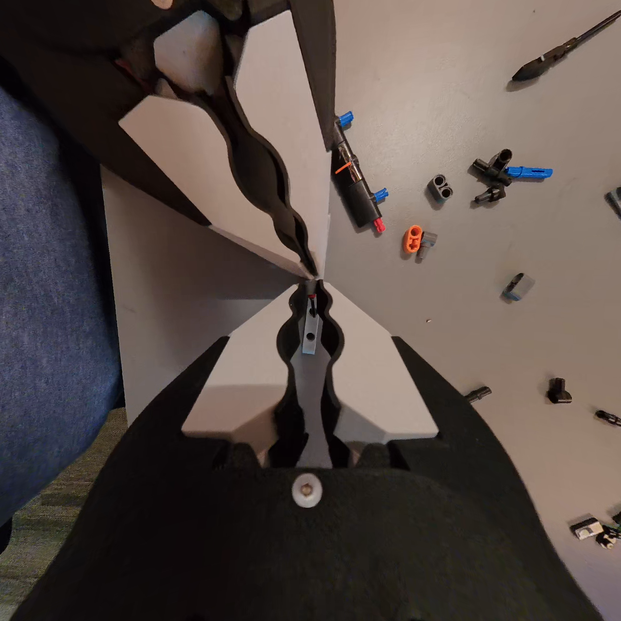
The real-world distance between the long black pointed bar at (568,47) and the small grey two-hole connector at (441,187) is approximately 9 centimetres.
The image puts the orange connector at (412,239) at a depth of 15 centimetres.
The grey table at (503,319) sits 16 centimetres from the camera.
